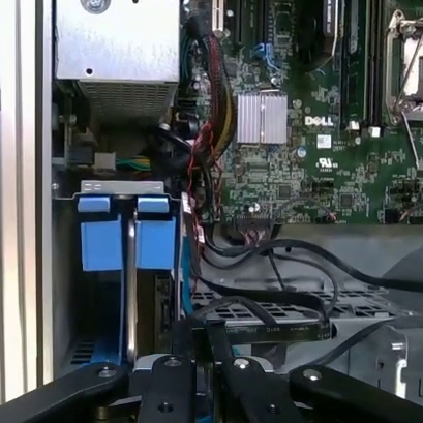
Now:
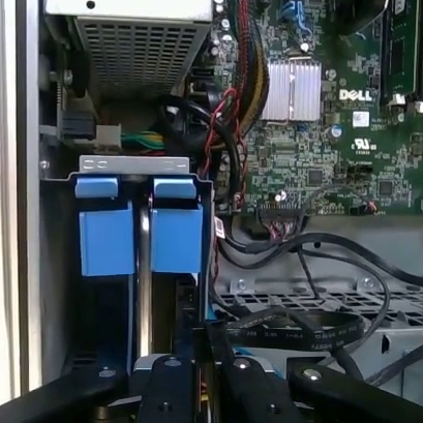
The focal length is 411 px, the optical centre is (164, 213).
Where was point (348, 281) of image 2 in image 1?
[316, 281]
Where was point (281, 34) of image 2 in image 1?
[254, 70]
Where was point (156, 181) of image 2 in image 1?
[139, 199]
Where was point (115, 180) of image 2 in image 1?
[107, 199]
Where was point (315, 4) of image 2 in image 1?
[283, 44]
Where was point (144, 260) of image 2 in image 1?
[130, 259]
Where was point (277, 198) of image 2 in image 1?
[251, 209]
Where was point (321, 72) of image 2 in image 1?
[287, 102]
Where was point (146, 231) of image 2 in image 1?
[132, 237]
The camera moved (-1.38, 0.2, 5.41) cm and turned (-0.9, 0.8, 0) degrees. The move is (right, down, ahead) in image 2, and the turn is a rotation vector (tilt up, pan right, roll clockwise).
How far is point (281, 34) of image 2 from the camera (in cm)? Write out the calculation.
Match in image 1: (254, 70)
Lens distortion: small
Without the rotation = (254, 70) rotated by (0.9, -0.8, 0) degrees = (248, 63)
Disparity in x = 248 - 281 = -33 px
Pixels from centre = 248 - 164 = 84 px
Depth = (focal length * move right - pixels from centre * move ahead) / disparity = (411 * (-1.38) - 84 * 5.41) / (-33) = (-567.18 - 454.44) / (-33) = -1021.62 / (-33) = 31.0 cm
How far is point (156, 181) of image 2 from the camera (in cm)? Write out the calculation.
Match in image 1: (139, 199)
Lens distortion: small
Without the rotation = (139, 199) rotated by (0.9, -0.8, 0) degrees = (133, 193)
Disparity in x = 133 - 156 = -23 px
Pixels from centre = 133 - 164 = -31 px
Depth = (focal length * move right - pixels from centre * move ahead) / disparity = (411 * (-1.38) - (-31) * 5.41) / (-23) = (-567.18 - (-167.71)) / (-23) = -399.47 / (-23) = 17.4 cm
